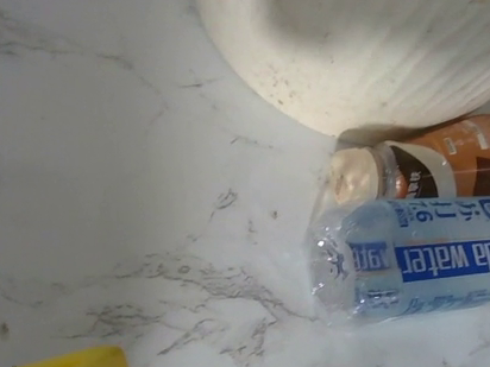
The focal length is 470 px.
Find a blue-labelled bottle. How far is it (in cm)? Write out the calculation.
Location: (403, 257)
Endpoints: (436, 198), (452, 308)
Apparent size = √((452 − 436)² + (308 − 198)²) = 111 px
True size ≈ 5.4 cm
Depth = focal length × true size / apparent size = 470 × 5.4 / 111 = 22.9 cm
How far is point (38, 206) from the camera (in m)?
0.213
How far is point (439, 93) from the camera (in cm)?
23.6
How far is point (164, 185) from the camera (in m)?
0.238
